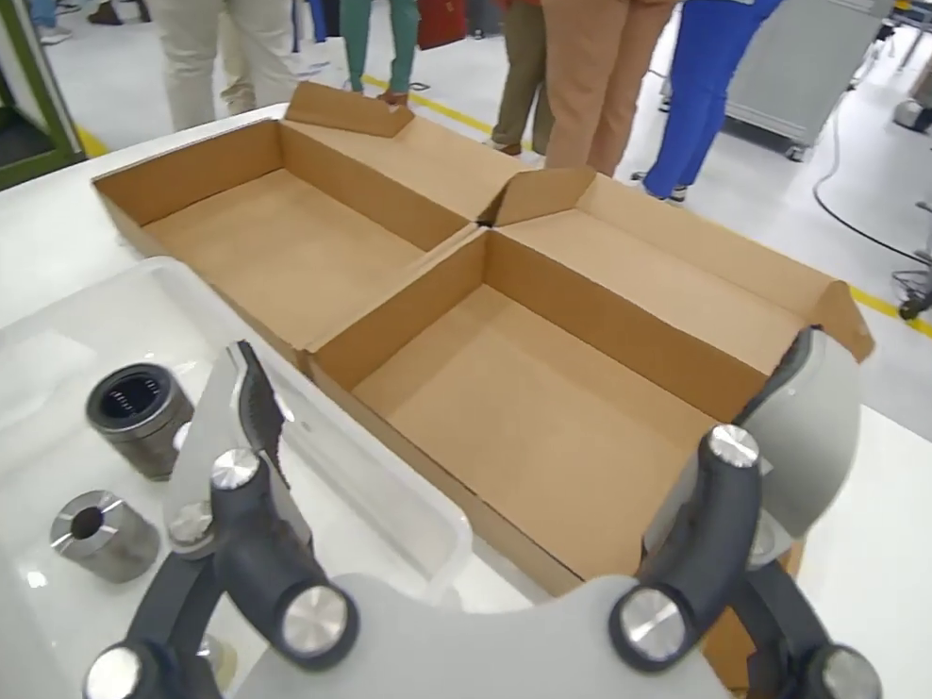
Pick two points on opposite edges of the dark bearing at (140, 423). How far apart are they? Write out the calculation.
Real span ≈ 5.2 cm
Edge pixels: (115, 449), (180, 384)
Span in the image = √((180 - 115)² + (449 - 384)²) = 92 px
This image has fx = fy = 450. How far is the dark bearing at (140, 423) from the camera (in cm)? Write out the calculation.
Depth = focal length · real span / span in the image = 450 · 5.2 / 92 = 25.4 cm
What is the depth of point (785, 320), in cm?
46.8
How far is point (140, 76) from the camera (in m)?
2.244
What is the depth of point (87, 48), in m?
2.466
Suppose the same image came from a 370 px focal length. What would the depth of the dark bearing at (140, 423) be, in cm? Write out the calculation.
Depth = focal length · real span / span in the image = 370 · 5.2 / 92 = 20.9 cm
